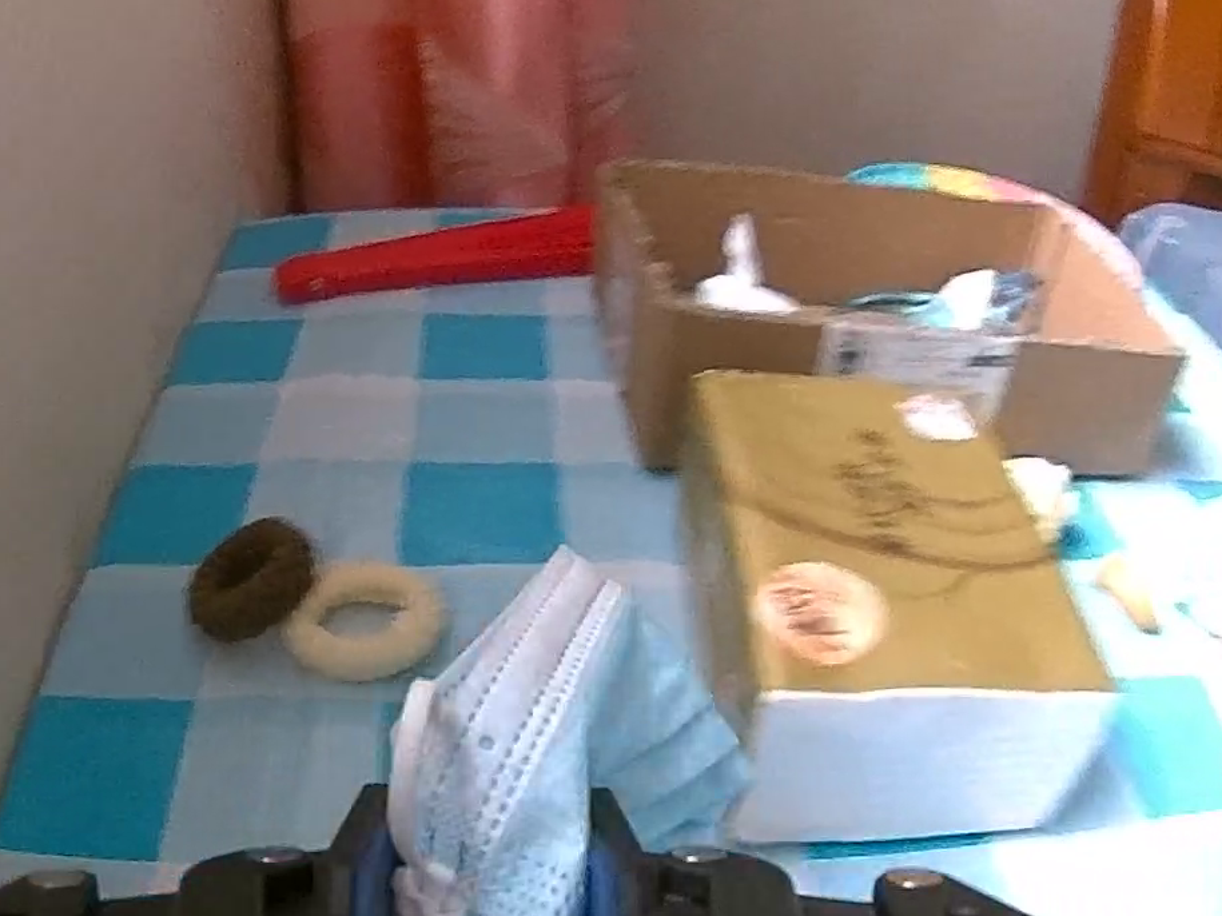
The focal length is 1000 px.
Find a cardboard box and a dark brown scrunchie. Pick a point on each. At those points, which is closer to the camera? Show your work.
Cardboard box: pixel (898, 649), depth ≈ 21.3 cm
Dark brown scrunchie: pixel (251, 584), depth ≈ 29.1 cm
Comparison: 21.3 < 29.1
Closer to the camera: cardboard box
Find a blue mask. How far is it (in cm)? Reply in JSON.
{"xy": [570, 692], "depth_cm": 14.1}
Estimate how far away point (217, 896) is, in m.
0.090
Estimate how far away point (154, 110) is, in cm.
37.9
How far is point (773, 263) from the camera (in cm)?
43.1
